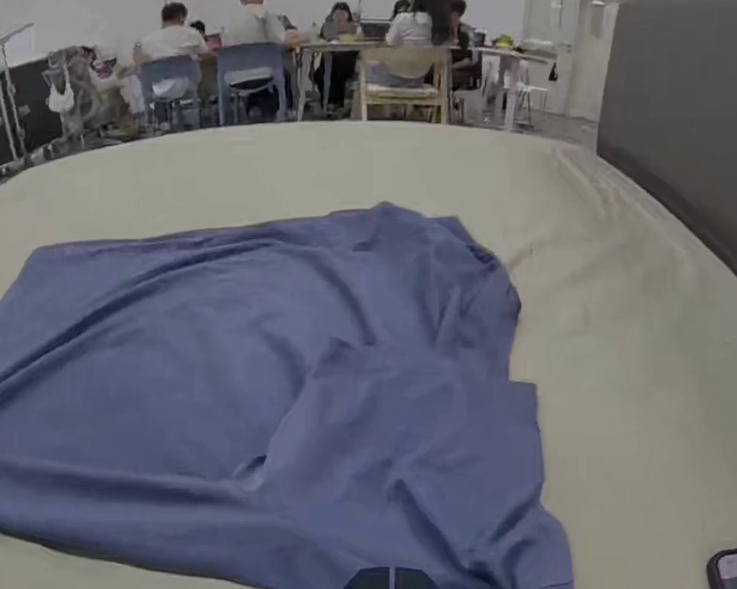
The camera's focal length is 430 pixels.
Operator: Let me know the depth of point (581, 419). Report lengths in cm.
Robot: 30.5 centimeters
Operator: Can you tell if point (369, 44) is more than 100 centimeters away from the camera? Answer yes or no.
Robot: yes
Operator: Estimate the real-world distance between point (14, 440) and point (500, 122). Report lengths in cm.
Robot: 425.2 centimeters
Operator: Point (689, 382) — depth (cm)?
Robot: 34.2 centimeters
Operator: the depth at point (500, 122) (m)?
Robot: 3.834 meters
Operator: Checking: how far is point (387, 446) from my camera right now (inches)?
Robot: 10.6 inches
